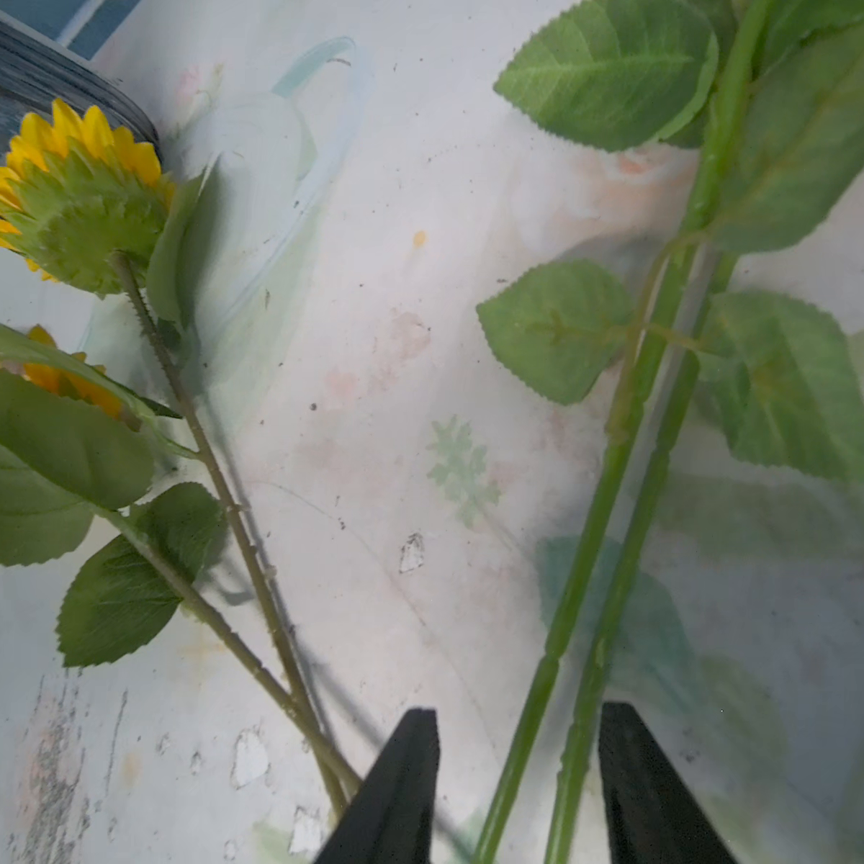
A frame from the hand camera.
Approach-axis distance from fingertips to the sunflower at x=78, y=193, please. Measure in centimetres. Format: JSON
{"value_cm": 17.5}
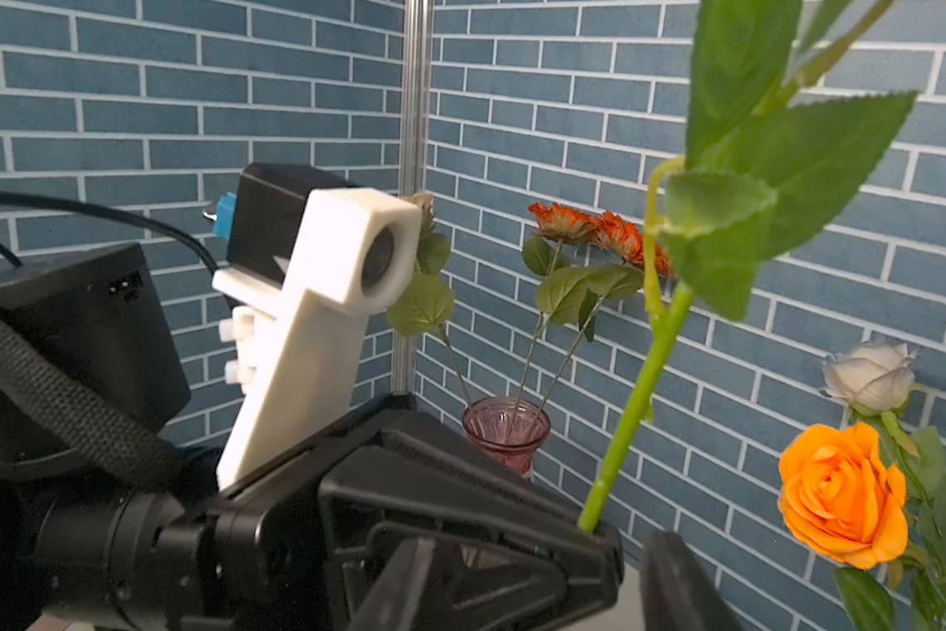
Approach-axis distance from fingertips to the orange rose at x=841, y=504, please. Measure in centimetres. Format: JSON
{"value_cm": 17.2}
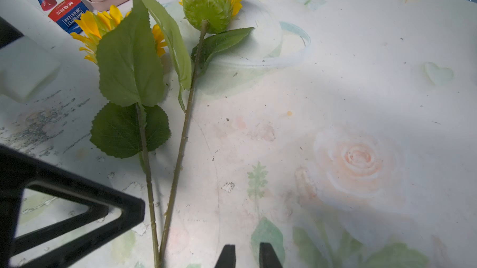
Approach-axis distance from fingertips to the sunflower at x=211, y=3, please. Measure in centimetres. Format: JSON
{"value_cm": 19.3}
